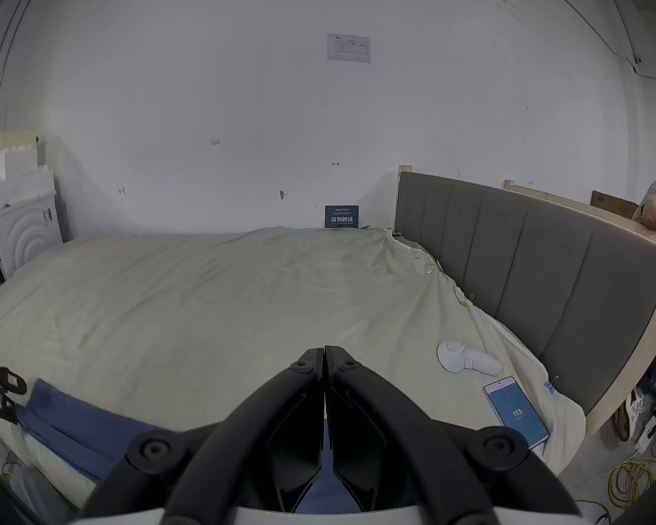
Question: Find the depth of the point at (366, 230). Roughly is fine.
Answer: 1166 mm.

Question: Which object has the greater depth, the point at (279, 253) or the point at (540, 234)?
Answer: The point at (279, 253).

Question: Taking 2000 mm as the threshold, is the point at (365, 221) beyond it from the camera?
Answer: No.

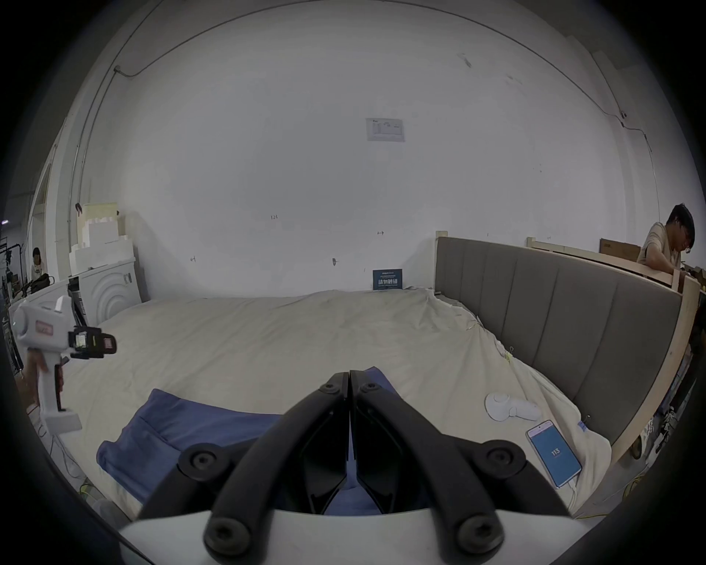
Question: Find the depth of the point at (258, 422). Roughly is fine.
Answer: 334 mm.

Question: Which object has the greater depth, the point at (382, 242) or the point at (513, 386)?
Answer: The point at (382, 242).

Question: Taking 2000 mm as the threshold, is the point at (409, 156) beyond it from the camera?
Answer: No.

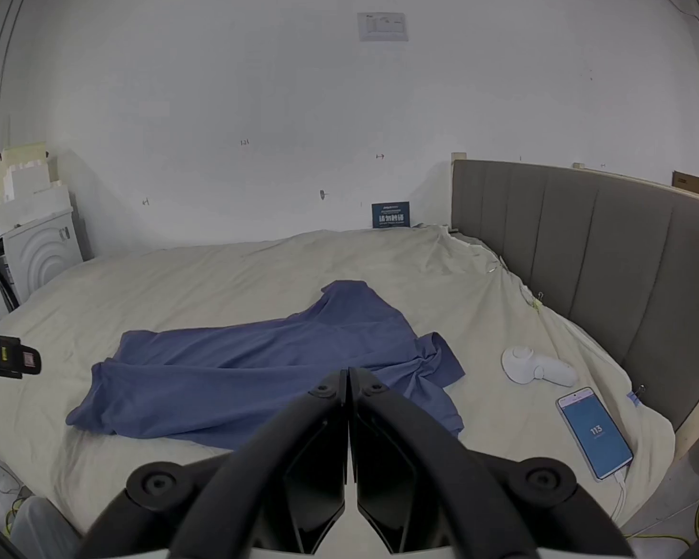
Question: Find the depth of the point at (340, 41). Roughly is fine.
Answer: 876 mm.

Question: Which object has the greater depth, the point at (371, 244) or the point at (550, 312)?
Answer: The point at (371, 244).

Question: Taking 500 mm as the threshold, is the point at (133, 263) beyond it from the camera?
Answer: Yes.

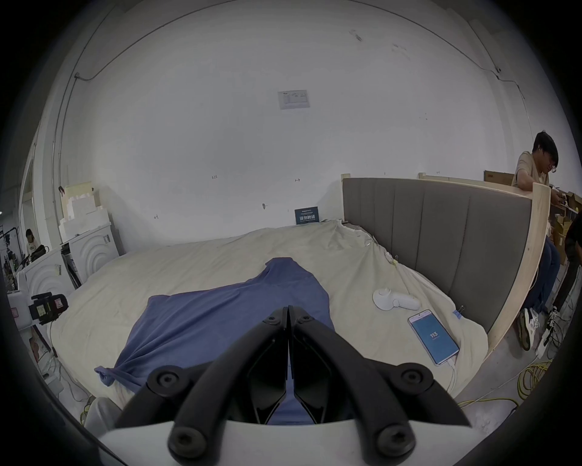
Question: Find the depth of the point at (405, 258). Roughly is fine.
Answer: 524 mm.

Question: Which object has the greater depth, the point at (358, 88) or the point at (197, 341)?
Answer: The point at (358, 88).

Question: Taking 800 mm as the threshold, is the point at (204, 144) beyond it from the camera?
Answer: Yes.

